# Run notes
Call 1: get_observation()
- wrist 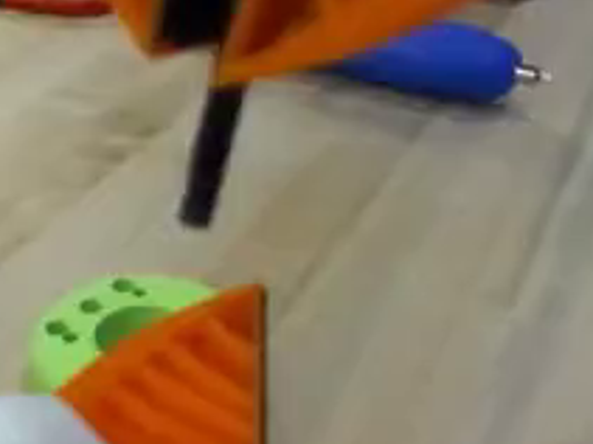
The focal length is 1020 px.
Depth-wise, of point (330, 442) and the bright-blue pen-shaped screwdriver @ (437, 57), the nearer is point (330, 442).
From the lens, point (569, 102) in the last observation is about 65.7 centimeters away.
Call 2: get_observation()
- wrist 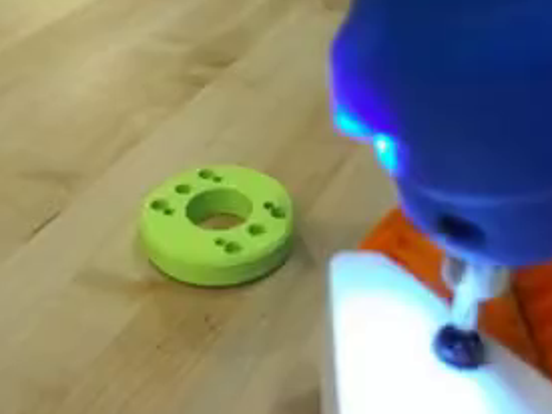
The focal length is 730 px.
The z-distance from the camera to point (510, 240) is 9.8 centimeters.
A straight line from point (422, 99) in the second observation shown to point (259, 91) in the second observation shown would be 48.6 centimeters long.
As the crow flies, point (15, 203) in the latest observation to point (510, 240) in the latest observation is 40.8 centimeters.
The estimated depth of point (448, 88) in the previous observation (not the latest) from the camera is 63.4 centimeters.
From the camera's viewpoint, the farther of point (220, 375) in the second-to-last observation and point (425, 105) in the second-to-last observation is point (425, 105) in the second-to-last observation.
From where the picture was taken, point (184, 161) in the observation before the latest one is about 57.5 centimeters away.
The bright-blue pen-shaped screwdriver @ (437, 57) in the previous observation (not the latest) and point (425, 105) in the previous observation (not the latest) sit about 3.2 centimeters from each other.
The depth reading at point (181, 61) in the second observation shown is 60.3 centimeters.
